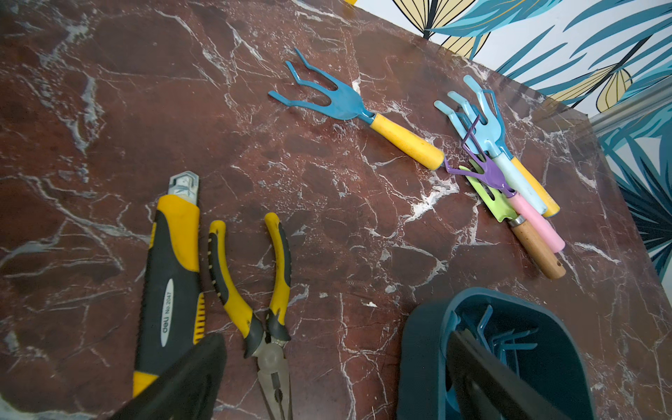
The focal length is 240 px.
Would you disagree or agree with calling it a mistake to say the wooden handle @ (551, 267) is right of the gripper from the camera's view?
(A) agree
(B) disagree
Answer: (B)
Moving the wooden handle which way, right or left, would make it less off-centre in the picture?
(A) left
(B) right
Answer: (A)
